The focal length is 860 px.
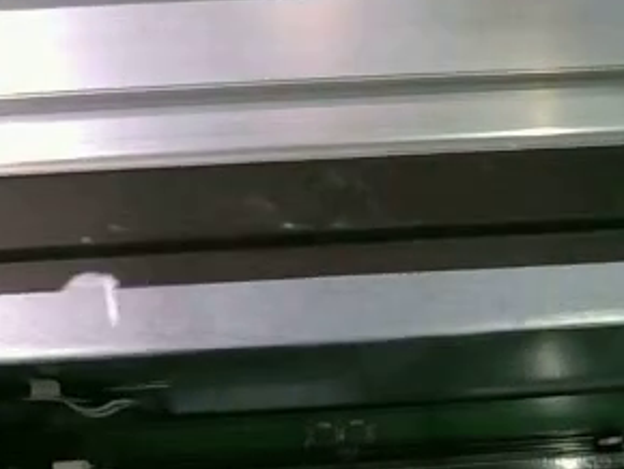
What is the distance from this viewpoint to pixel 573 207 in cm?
8.6

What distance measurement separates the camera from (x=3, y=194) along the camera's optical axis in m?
0.083

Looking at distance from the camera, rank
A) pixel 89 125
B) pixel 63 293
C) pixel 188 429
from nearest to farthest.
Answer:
pixel 63 293
pixel 188 429
pixel 89 125

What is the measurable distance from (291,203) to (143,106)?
200 millimetres

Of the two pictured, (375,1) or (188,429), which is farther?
(375,1)

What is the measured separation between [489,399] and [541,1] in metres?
0.140

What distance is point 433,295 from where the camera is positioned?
0.084 meters

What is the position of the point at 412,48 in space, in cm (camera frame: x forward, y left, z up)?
(28.5, -3.2, 5.9)

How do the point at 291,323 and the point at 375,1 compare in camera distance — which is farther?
the point at 375,1

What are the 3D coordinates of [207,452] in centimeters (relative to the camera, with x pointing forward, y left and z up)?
(22.1, 2.8, -5.8)

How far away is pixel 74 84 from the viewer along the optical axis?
27.4 centimetres

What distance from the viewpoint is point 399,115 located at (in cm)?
27.8

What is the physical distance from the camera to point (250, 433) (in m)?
0.223

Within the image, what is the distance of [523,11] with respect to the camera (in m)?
0.292

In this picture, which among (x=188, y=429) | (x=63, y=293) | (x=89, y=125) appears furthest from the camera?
(x=89, y=125)

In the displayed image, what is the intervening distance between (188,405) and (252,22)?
0.130 metres

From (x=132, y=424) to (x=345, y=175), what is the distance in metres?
0.156

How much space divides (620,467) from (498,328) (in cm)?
16.1

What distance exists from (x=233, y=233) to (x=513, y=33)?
228 mm

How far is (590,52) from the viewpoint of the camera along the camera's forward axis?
0.289 meters

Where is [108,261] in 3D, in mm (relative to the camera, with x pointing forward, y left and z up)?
(83, 20, -3)

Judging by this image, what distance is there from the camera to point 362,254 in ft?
0.278

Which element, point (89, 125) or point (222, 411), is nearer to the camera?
point (222, 411)
